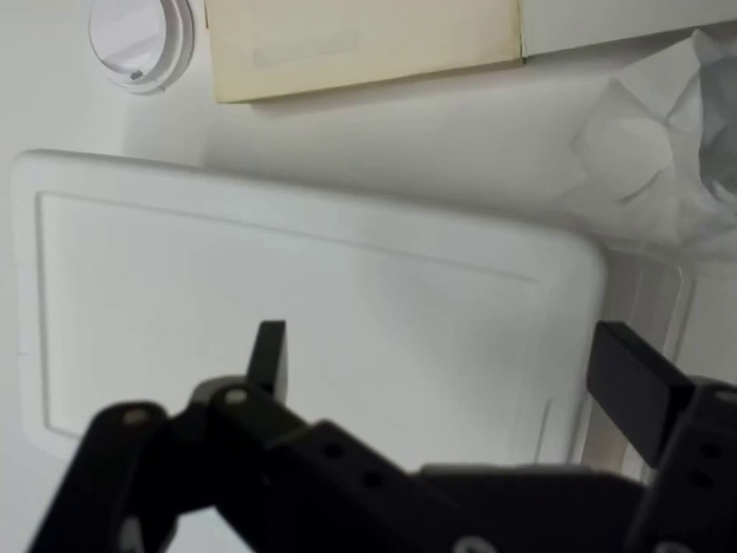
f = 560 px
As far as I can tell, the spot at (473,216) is 242 millimeters from the camera.
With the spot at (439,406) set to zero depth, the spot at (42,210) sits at 54 millimeters.
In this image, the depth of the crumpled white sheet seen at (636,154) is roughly 282 millimeters.
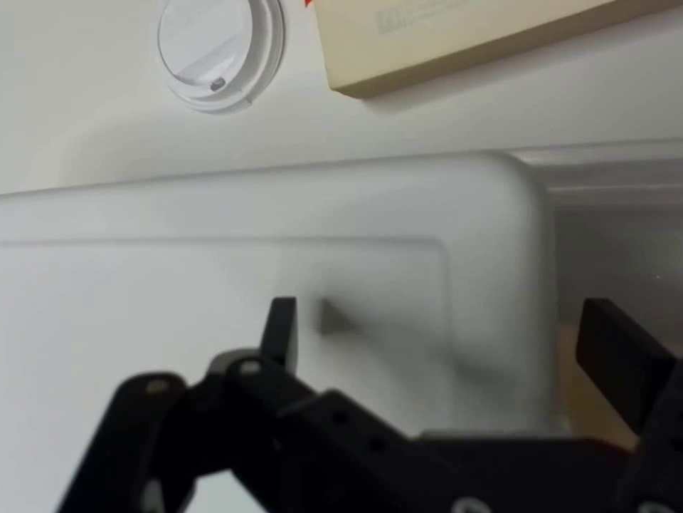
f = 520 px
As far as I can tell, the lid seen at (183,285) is 194 millimeters from the camera.
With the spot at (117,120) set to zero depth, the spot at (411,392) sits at -193 millimeters.
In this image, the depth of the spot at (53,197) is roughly 215 millimeters.
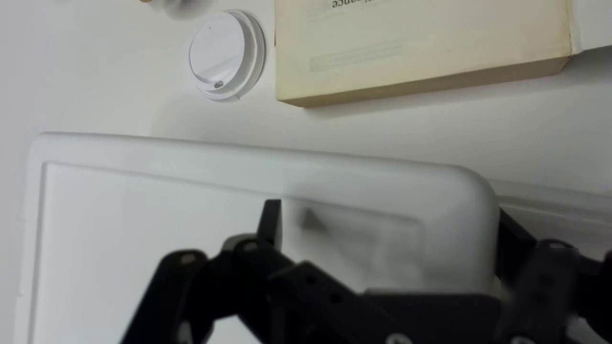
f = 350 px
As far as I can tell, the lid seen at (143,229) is 214 millimeters from the camera.
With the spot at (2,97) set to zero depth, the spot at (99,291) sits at -311 millimeters.
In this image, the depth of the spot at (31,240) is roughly 255 millimeters.
